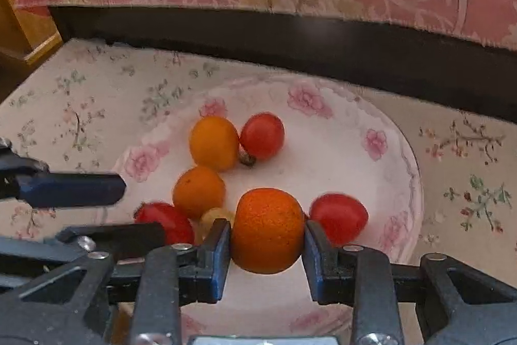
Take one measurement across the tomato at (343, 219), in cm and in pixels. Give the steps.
Real size ~ 2.8 cm
Opposite edges: (321, 195), (358, 236)
Size in the image = sqrt((358 - 321)**2 + (236 - 195)**2) = 55 px
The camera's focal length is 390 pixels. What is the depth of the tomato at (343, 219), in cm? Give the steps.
Distance = focal length * real size / size in the image = 390 * 2.8 / 55 = 19.9 cm
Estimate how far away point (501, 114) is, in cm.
23.8
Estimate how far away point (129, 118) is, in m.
0.311
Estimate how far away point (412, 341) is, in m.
0.146
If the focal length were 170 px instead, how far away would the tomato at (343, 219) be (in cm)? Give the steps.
Distance = focal length * real size / size in the image = 170 * 2.8 / 55 = 8.7 cm
